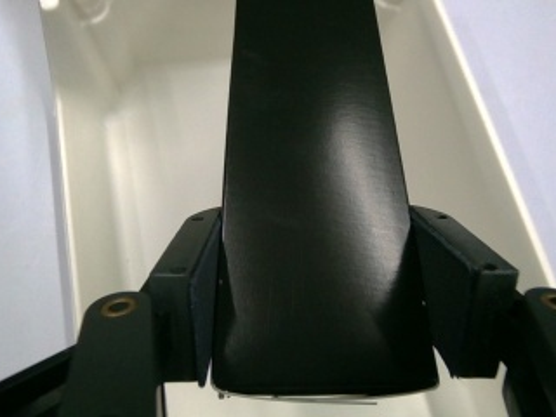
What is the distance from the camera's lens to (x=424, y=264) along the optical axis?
0.085 metres

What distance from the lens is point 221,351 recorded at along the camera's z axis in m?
0.080

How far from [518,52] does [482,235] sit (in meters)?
0.217

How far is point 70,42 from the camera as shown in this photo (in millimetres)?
185

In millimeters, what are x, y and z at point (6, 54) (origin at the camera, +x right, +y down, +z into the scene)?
(-170, -96, 237)

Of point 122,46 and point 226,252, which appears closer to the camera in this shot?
point 226,252

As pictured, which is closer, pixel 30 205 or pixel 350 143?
pixel 350 143

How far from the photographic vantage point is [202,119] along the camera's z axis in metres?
0.245

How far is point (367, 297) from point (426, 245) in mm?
18

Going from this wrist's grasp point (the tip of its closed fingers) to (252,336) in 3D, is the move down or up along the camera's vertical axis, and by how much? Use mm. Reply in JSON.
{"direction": "down", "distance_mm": 21}

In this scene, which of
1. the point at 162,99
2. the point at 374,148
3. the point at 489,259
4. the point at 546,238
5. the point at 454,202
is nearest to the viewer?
the point at 489,259

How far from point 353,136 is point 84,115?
180 millimetres

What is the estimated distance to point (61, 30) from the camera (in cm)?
17.6

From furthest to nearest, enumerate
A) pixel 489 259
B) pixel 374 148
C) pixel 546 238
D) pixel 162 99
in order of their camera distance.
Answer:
pixel 546 238
pixel 162 99
pixel 374 148
pixel 489 259

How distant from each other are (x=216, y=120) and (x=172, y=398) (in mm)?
165

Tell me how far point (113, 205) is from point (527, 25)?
371mm

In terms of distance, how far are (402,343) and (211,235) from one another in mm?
47

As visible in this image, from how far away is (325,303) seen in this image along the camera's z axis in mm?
83

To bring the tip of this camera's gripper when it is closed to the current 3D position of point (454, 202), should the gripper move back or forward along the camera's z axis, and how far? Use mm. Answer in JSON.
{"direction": "forward", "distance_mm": 97}

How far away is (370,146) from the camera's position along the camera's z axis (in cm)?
9.8

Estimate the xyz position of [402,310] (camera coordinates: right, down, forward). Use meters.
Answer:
(0.027, 0.022, 0.083)

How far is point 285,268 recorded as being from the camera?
86mm

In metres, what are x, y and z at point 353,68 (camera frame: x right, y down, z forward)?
(0.023, -0.043, 0.115)

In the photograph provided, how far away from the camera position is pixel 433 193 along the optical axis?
0.223 metres

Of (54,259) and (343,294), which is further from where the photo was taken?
(54,259)

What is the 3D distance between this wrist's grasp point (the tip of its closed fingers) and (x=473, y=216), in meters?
0.126

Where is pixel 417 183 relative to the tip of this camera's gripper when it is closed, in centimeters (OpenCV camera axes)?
(7.7, -2.2, 12.3)
